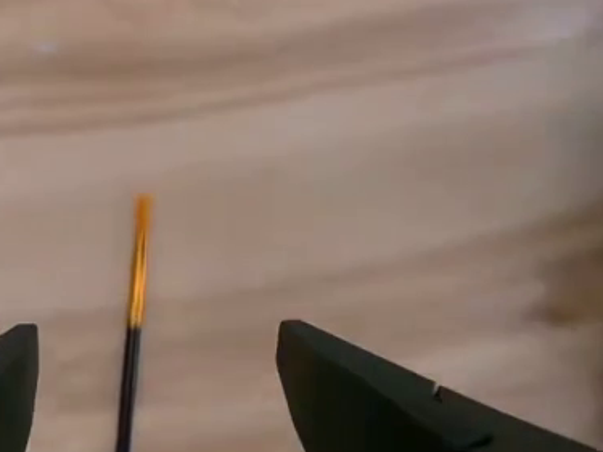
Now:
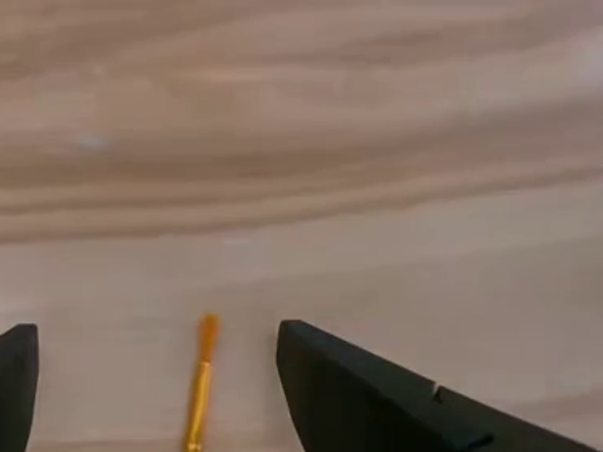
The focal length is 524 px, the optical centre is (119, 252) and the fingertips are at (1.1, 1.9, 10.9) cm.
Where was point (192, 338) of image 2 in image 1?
[129, 216]
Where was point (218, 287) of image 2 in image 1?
[148, 172]
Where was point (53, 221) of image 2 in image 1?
[14, 117]
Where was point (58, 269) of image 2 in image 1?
[20, 160]
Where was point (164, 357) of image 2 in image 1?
[108, 234]
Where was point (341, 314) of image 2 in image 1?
[245, 194]
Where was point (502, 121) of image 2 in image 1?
[355, 29]
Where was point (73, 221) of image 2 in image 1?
[30, 117]
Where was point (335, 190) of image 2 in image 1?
[235, 88]
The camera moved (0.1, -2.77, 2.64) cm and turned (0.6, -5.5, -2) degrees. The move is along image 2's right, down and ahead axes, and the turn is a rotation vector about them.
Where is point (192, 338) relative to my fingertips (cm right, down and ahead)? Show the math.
Same point in image 1: (129, 216)
Lens distortion: small
With the camera's turn undone = (129, 216) rotated by (-0.6, 5.5, 2) degrees = (181, 223)
Parallax in y = 223 - 338 = -115 px
Pixels from centre = 223 - 252 = -29 px
Depth = (focal length · move down - pixels from centre · move ahead) / parallax = (524 · (-2.77) - (-29) · 2.64) / (-115) = (-1451.48 - (-76.56)) / (-115) = -1374.92 / (-115) = 12.0 cm
Right of the camera = (x - centre x) · depth / focal length = (192 - 119) · 12.0 / 524 = 1.7 cm
Down from the camera = (y - centre y) · depth / focal length = (338 - 252) · 12.0 / 524 = 2.0 cm
Offset = (right, down, depth) - fingertips = (1.7, 2.0, 12.0) - (1.1, 1.9, 10.9) = (0.6, 0.1, 1.1) cm
Would the fingertips close on that exact spot? maybe
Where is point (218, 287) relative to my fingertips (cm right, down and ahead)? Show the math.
Same point in image 1: (148, 172)
Lens distortion: small
With the camera's turn undone = (148, 172) rotated by (-0.6, 5.5, 2) degrees = (202, 179)
Parallax in y = 179 - 287 = -108 px
Pixels from centre = 179 - 252 = -73 px
Depth = (focal length · move down - pixels from centre · move ahead) / parallax = (524 · (-2.77) - (-73) · 2.64) / (-108) = (-1451.48 - (-192.72)) / (-108) = -1258.76 / (-108) = 11.7 cm
Right of the camera = (x - centre x) · depth / focal length = (218 - 119) · 11.7 / 524 = 2.2 cm
Down from the camera = (y - centre y) · depth / focal length = (287 - 252) · 11.7 / 524 = 0.8 cm
Offset = (right, down, depth) - fingertips = (2.2, 0.8, 11.7) - (1.1, 1.9, 10.9) = (1.1, -1.1, 0.8) cm
Would the fingertips close on that exact spot? maybe
